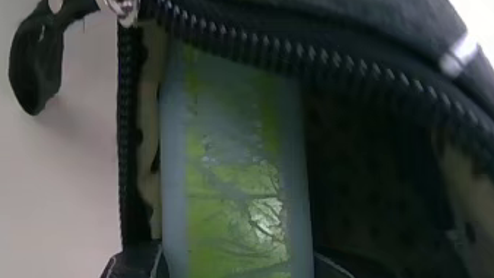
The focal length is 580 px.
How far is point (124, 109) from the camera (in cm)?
9.5
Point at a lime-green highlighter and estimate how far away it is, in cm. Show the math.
Location: (234, 234)
Edges: (162, 239), (310, 231)
Apparent size = √((310 - 162)² + (239 - 231)²) = 148 px
Real size ≈ 2.3 cm
Depth = focal length × real size / apparent size = 580 × 2.3 / 148 = 9.0 cm
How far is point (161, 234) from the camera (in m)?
0.093
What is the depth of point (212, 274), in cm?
8.8
